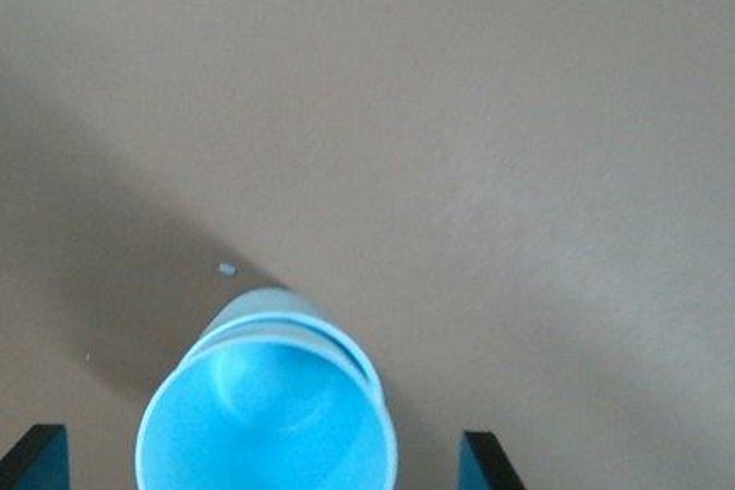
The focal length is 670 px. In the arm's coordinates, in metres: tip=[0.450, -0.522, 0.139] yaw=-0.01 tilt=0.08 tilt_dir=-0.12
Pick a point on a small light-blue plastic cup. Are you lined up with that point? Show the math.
Small light-blue plastic cup: at (264, 454)
Spot straight below the gripper: (261, 322)
Error right in the image ≈ -0.001 m
Error up in the image ≈ -0.045 m
Image right, in the arm's axes = (cos(yaw), sin(yaw)) = (cos(-0.01), sin(-0.01)) = (1.000, -0.010)
Image up, in the arm's axes = (-sin(yaw), cos(yaw)) = (0.010, 1.000)
Move = error right * image right + error up * image up = -0.001 * (1.000, -0.010) + (-0.045) * (0.010, 1.000) = (-0.001, -0.045) m
Target = tip + move = (0.450, -0.522) + (-0.001, -0.045) = (0.449, -0.567) m
Length of the move = sqrt((-0.001)^2 + (-0.045)^2) = 0.045 m
Lined up (within 0.02 m)? 0.045 >= 0.02, so no
